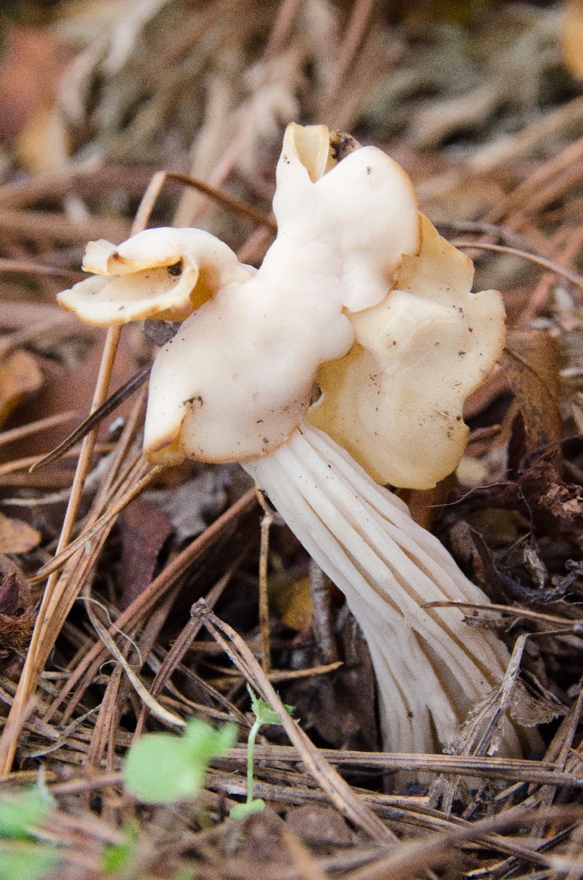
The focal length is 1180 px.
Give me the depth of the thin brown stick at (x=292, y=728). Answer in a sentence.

The camera sees the thin brown stick at (x=292, y=728) at a depth of 0.173 m.

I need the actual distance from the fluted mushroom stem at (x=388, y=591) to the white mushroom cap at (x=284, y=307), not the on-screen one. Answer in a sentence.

From the fluted mushroom stem at (x=388, y=591) to the white mushroom cap at (x=284, y=307) it is 0.046 m.

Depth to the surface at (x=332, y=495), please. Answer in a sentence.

The surface at (x=332, y=495) lies at roughly 0.176 m from the camera.

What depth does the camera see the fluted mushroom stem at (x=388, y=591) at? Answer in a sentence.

The photo places the fluted mushroom stem at (x=388, y=591) at a depth of 0.178 m.

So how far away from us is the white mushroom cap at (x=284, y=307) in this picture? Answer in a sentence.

The white mushroom cap at (x=284, y=307) appears at a camera distance of 0.166 m.

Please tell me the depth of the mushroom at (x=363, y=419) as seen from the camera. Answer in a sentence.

From where the picture was taken, the mushroom at (x=363, y=419) is about 0.181 m away.

